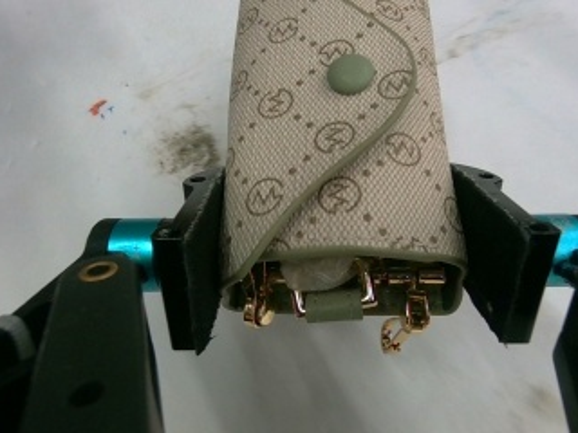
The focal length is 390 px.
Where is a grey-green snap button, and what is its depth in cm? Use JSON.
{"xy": [353, 73], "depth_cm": 9.0}
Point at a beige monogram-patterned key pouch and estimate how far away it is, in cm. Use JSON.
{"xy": [335, 136], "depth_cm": 8.7}
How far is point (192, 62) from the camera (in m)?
0.186
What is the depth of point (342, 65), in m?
0.091
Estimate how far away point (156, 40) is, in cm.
19.4
